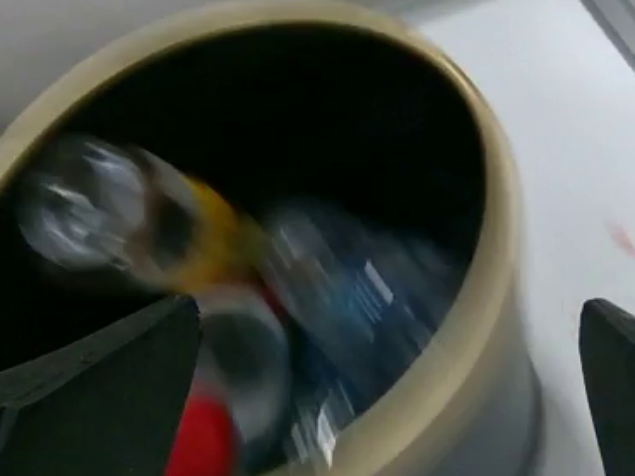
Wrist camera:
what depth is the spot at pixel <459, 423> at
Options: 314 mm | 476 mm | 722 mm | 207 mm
207 mm
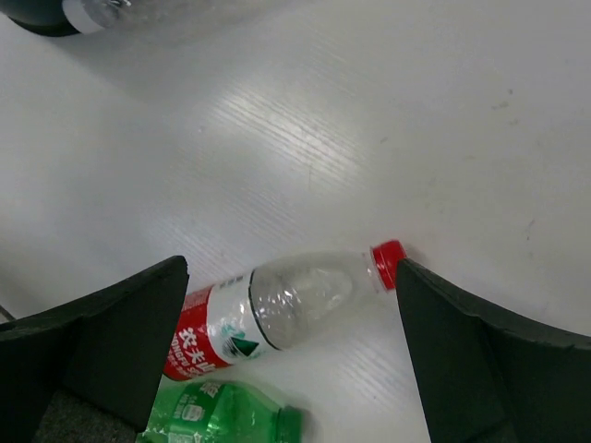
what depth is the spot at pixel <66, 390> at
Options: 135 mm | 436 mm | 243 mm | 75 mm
75 mm
